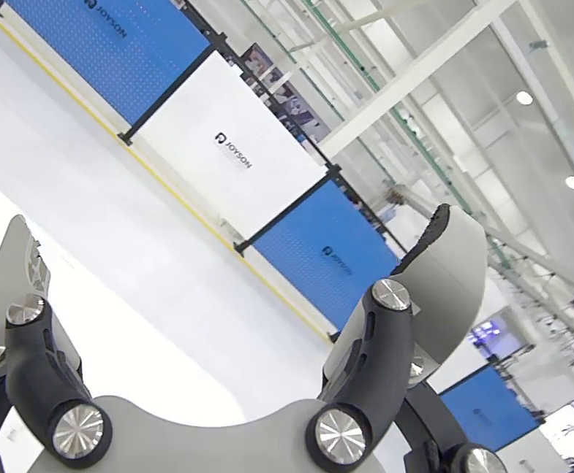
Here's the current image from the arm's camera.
The depth at pixel (127,140) is 2.67 m.
The range from the camera to pixel (365,120) is 3.62 m.
By my estimate, pixel (23,358) is 0.07 m from the camera.
The distance between the lens and pixel (8,14) is 2.16 m.
Relative to the camera, pixel (179,220) sits at a depth of 2.61 m.
The distance from pixel (365,120) to pixel (154,295) is 2.78 m.
